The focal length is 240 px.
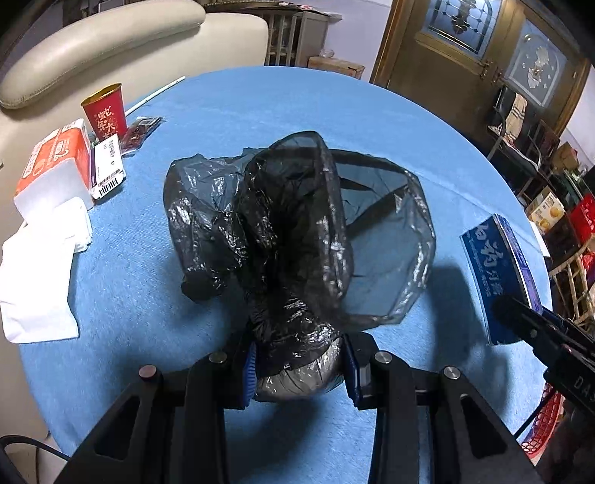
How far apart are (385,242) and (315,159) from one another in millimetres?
34

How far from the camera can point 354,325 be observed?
0.063 meters

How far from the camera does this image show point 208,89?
0.343 metres

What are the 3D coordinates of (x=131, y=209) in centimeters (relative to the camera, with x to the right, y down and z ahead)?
(-14.8, -3.1, 17.0)

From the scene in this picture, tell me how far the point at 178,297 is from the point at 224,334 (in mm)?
40

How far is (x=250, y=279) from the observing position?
0.288 feet

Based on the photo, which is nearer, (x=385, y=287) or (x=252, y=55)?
(x=385, y=287)

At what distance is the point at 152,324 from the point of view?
12.1 centimetres

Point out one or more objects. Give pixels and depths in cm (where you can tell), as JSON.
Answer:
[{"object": "red paper cup", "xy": [105, 115]}, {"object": "blue tablecloth", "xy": [229, 117], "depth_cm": 27.4}, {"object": "cream sofa", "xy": [107, 41]}, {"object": "black plastic trash bag", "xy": [298, 236], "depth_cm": 7.1}, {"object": "barcode label", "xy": [107, 167]}, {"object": "small dark wrapper", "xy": [139, 131]}]

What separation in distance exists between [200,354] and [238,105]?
32.9 centimetres

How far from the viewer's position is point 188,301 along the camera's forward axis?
5.31 inches

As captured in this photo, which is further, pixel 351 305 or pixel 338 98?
pixel 338 98

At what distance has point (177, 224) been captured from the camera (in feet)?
0.269

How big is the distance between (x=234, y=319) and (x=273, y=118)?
0.851 feet

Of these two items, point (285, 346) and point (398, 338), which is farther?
point (398, 338)

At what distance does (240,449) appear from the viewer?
0.088 meters

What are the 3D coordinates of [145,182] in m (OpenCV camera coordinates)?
(-0.148, -0.060, 0.190)

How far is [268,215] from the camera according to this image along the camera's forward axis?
83 millimetres
